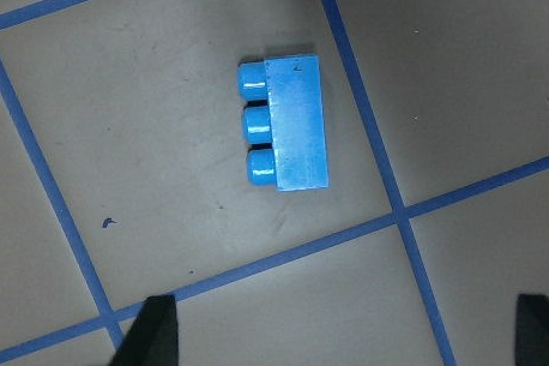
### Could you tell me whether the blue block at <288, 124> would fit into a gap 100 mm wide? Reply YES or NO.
YES

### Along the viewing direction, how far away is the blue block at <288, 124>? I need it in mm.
387 mm

